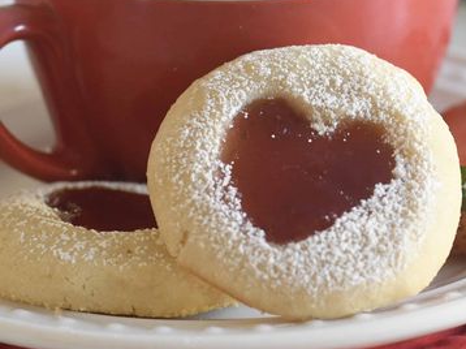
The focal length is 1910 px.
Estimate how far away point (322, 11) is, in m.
0.410
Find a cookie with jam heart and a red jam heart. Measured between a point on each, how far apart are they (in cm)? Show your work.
Cookie with jam heart: pixel (307, 181), depth ≈ 37.5 cm
Red jam heart: pixel (302, 168), depth ≈ 37.7 cm
Difference across the image ≈ 0.3 cm
Depth difference = 37.7 - 37.5 = 0.2 cm
Total distance = sqrt(difference across the image^2 + depth difference^2) = sqrt(0.3^2 + 0.2^2) = 0.4 cm
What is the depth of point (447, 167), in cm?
38.2
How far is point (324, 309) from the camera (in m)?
0.364
